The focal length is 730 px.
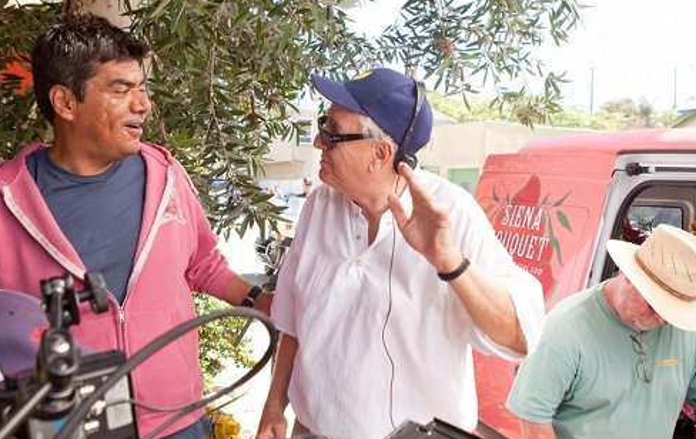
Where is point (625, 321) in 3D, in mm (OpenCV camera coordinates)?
(958, 352, 2496)

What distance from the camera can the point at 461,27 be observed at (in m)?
3.69

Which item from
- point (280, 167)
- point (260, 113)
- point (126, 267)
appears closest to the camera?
point (126, 267)

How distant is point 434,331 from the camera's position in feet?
6.10

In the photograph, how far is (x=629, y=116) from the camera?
59.3m

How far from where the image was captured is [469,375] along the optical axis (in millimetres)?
1970

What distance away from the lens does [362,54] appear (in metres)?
3.47

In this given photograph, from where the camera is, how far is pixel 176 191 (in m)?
2.28

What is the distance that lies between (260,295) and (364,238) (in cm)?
51

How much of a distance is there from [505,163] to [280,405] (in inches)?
96.2

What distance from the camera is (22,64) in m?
2.97

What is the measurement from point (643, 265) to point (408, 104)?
125cm

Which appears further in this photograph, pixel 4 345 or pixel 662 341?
pixel 662 341

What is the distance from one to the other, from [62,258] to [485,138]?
66.6ft

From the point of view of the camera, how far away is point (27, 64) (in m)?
3.04

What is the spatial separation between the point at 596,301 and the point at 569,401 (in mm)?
367

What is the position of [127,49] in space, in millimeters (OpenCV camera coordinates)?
(-659, -511, 2195)

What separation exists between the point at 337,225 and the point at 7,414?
1355mm

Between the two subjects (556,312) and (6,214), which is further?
(556,312)

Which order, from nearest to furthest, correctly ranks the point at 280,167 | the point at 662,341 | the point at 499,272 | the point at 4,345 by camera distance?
the point at 4,345 → the point at 499,272 → the point at 662,341 → the point at 280,167

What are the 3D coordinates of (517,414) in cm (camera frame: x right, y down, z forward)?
(56, 65, 244)

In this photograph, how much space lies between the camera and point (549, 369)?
2.43 metres

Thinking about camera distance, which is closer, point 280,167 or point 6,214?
point 6,214
